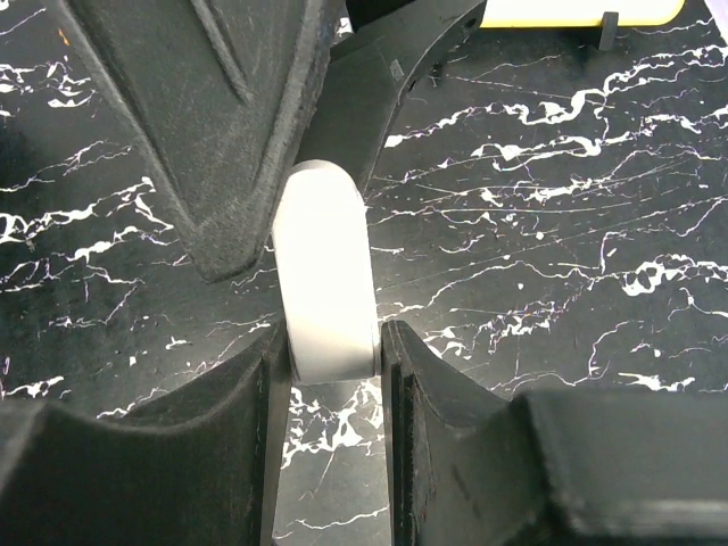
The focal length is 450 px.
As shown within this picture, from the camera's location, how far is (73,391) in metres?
0.34

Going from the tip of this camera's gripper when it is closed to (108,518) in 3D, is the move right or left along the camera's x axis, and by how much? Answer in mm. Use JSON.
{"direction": "left", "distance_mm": 17}

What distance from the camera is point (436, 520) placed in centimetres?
6.9

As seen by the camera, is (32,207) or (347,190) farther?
(32,207)

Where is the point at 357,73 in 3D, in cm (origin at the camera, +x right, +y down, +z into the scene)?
(-0.3, -7.4, 16.3)

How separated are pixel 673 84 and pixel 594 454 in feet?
1.71

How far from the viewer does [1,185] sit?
0.37 m

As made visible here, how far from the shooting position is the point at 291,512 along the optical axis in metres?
0.33

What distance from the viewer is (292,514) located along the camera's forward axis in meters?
0.33

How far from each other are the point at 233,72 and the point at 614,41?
0.48 m

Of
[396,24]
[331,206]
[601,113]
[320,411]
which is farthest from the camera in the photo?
[601,113]

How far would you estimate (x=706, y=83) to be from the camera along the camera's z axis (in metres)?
0.43

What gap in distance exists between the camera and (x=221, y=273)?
0.09 meters

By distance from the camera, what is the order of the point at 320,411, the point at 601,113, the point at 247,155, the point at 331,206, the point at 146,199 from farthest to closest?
the point at 601,113 > the point at 146,199 > the point at 320,411 > the point at 331,206 > the point at 247,155

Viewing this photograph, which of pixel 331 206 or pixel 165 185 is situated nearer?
pixel 165 185

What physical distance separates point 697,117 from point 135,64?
50.1 centimetres

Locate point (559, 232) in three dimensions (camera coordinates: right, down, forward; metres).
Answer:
(0.168, -0.038, 0.385)

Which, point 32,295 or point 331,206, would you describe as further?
point 32,295

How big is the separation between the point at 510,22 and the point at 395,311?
276 mm

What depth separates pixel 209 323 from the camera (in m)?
0.35

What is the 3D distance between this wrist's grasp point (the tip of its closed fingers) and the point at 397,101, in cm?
8.4

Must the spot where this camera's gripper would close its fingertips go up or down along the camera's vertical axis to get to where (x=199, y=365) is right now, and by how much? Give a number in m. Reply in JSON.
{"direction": "down", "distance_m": 0.052}

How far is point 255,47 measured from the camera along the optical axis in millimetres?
84

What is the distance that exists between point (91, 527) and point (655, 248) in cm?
44.8

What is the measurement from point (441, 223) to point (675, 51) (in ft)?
0.98

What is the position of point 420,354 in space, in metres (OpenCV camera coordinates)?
(0.013, 0.018, 0.107)

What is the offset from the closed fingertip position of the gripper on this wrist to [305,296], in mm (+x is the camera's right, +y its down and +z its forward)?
(-7, -12, -33)
